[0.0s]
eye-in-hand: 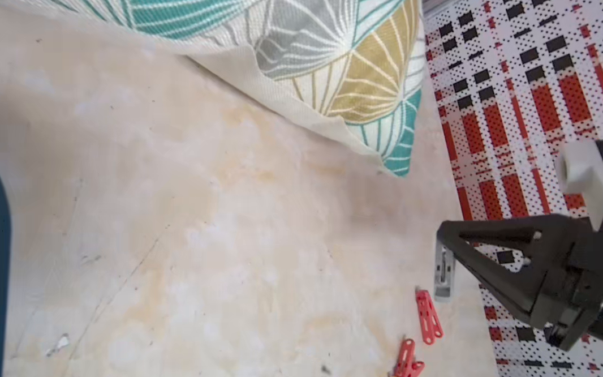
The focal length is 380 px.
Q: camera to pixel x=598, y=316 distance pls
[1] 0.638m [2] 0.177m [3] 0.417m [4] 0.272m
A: 4
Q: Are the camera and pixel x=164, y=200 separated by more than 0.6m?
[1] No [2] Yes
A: 1
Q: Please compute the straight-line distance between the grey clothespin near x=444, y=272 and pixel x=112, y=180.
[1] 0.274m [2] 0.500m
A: 1
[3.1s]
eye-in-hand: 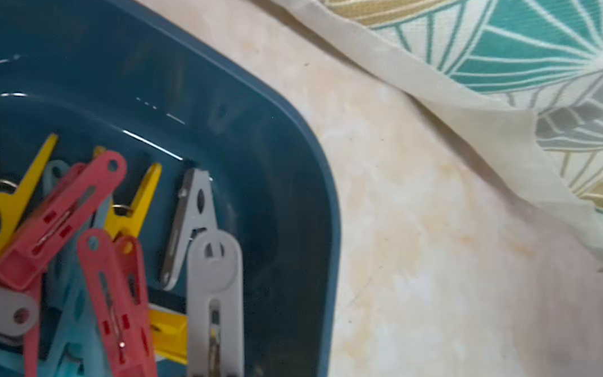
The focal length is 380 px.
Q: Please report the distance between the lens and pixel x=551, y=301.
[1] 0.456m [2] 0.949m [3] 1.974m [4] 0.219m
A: 1
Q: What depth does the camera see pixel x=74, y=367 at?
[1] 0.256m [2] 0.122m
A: 2
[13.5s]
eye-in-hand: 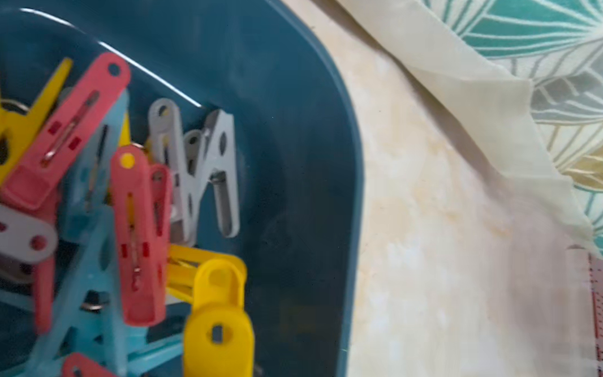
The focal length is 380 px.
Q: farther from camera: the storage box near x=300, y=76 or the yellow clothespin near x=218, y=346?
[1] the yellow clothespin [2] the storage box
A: 2
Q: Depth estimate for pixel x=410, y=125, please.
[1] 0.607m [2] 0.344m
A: 2
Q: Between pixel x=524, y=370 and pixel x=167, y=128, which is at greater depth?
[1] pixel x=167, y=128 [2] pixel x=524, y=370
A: 2
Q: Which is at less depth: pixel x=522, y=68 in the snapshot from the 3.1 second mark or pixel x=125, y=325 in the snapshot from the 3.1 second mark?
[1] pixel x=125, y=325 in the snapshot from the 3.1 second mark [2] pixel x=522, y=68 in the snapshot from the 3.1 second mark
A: 1
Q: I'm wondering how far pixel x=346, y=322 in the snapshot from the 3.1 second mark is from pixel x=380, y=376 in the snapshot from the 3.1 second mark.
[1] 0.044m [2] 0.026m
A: 1
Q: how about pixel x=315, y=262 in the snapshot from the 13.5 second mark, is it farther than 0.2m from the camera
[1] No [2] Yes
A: 1
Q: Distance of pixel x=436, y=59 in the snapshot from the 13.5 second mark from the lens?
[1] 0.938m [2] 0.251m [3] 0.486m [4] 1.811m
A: 2
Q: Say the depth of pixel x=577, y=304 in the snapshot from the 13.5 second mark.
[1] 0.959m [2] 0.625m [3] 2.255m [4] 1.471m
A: 2
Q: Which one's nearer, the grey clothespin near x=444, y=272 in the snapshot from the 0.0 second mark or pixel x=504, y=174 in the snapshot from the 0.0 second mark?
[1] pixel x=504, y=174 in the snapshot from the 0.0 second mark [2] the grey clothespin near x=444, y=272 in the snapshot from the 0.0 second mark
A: 2
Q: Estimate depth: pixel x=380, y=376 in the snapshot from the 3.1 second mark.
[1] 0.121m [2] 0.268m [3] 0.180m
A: 2
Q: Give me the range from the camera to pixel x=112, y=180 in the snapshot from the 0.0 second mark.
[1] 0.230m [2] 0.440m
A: 1
